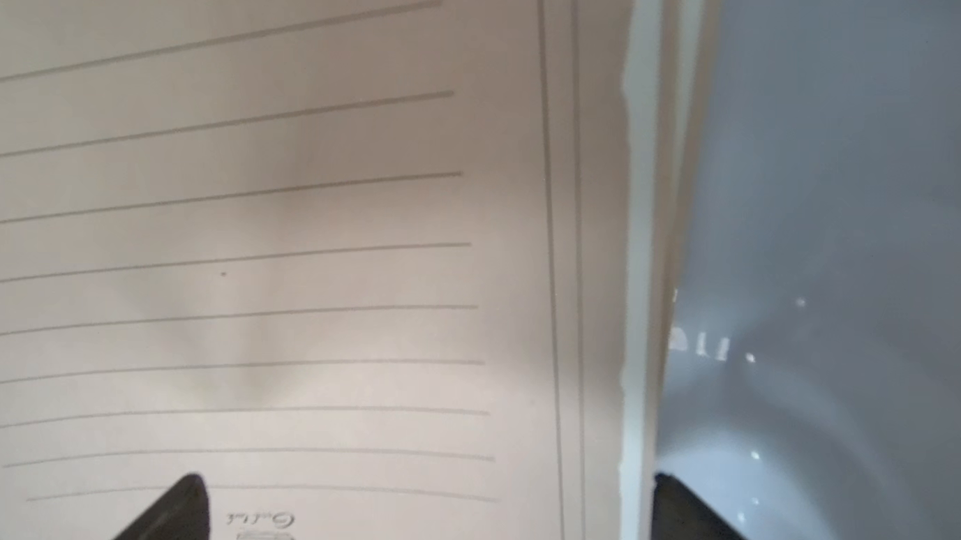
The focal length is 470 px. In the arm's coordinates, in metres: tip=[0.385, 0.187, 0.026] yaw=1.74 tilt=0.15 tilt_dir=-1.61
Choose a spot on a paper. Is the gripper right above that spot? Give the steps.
Paper: pixel (200, 123)
Where the gripper would land: (433, 463)
Gap right in the image ~ -0.039 m
Gap up in the image ~ 0.068 m
Image right, in the arm's axes = (cos(yaw), sin(yaw)) = (cos(1.74), sin(1.74)) = (-0.168, 0.986)
Image up, in the arm's axes = (-sin(yaw), cos(yaw)) = (-0.986, -0.168)
Move = gap right * image right + gap up * image up = -0.039 * (-0.168, 0.986) + 0.068 * (-0.986, -0.168) = (-0.060, -0.050) m
Goal = tip + move = (0.385, 0.187) + (-0.060, -0.050) = (0.325, 0.137) m
Length of the move = sqrt((-0.060)**2 + (-0.050)**2) = 0.078 m
Lined up (within 0.02 m)? 0.078 >= 0.02, so no
